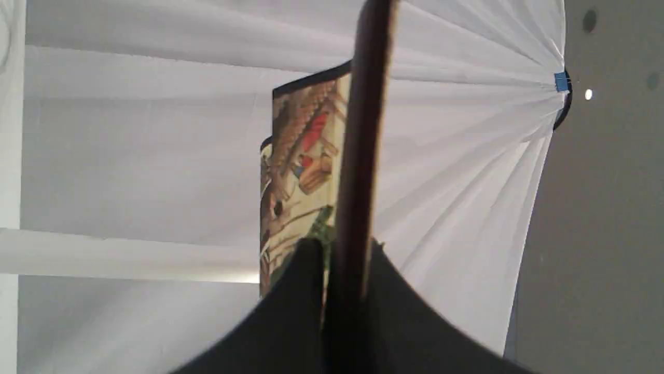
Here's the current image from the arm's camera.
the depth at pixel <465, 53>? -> 1.358 m
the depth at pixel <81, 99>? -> 1.140 m
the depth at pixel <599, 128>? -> 2.124 m
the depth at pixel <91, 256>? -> 0.354 m
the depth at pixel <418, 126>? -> 1.328 m
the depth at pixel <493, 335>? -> 1.469 m
